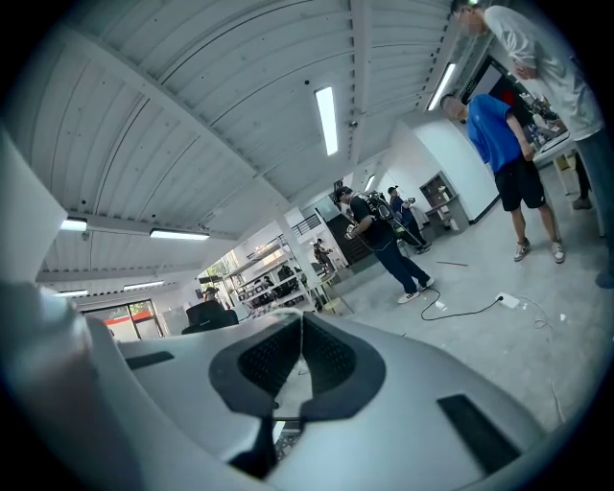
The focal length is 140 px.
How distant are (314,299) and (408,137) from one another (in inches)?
175.35

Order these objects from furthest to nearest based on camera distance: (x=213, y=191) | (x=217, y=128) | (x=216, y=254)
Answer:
1. (x=216, y=254)
2. (x=213, y=191)
3. (x=217, y=128)

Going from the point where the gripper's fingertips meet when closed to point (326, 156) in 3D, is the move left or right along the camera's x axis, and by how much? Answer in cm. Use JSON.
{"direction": "right", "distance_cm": 50.3}

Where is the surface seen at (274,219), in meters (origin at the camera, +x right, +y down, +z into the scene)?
(-0.806, -0.623, 3.886)

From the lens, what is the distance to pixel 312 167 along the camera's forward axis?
3.051 m

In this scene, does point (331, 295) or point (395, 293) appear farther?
point (331, 295)

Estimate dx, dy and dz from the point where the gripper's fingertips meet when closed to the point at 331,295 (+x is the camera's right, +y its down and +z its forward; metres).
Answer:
(0.666, 1.261, 3.248)

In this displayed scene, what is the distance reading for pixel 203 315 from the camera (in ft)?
3.271

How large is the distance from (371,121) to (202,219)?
159.57 inches

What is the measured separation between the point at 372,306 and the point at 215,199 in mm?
3325

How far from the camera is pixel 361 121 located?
200.9 cm

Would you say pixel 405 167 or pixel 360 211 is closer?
pixel 360 211

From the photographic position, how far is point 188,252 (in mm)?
3415

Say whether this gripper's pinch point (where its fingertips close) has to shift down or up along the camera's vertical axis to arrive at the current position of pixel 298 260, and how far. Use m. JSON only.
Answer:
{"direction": "down", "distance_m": 0.416}

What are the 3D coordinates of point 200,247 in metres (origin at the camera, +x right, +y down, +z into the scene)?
(-2.919, 0.173, 3.585)

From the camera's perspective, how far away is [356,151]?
9.685ft

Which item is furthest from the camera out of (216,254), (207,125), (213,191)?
(216,254)

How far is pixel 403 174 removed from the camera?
3437 mm

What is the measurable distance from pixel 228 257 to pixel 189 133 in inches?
155.21

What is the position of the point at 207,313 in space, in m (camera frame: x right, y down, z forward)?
(-0.824, 0.610, 1.028)

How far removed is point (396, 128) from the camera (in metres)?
2.637

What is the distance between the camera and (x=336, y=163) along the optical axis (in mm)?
3350

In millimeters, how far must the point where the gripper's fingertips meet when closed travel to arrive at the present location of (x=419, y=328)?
1681

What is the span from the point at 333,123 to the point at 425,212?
3.494 m

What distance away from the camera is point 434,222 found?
2971 mm

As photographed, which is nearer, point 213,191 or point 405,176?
point 213,191

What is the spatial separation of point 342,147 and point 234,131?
2.292 meters
